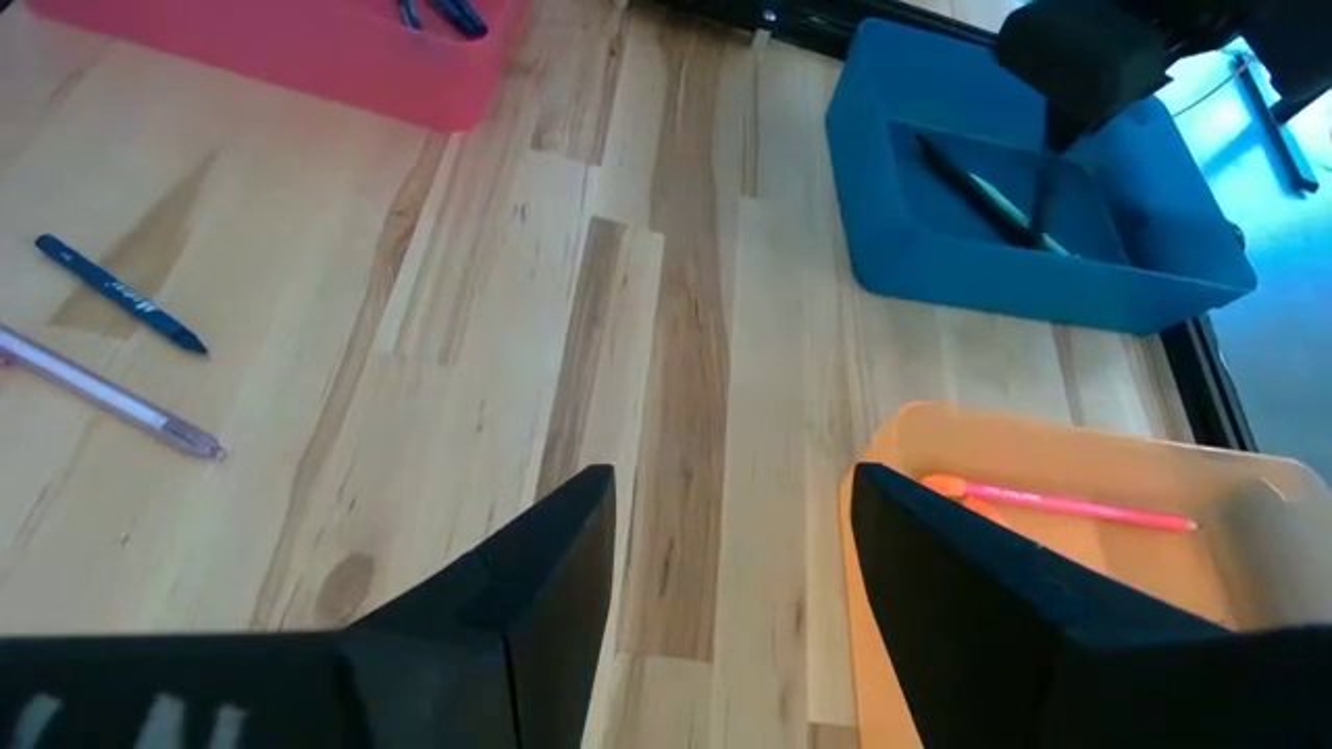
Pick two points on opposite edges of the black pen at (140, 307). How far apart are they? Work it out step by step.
Real size ≈ 9.0 cm
Edge pixels: (38, 237), (206, 352)
Size in the image = √((206 - 38)² + (352 - 237)²) = 204 px
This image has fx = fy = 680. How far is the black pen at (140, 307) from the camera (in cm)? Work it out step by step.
Depth = focal length × real size / size in the image = 680 × 9.0 / 204 = 30.0 cm
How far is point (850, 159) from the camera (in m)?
0.44
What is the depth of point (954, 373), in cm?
41.0
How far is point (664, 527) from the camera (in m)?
0.31
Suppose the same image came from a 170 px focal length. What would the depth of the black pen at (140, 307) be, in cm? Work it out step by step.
Depth = focal length × real size / size in the image = 170 × 9.0 / 204 = 7.5 cm
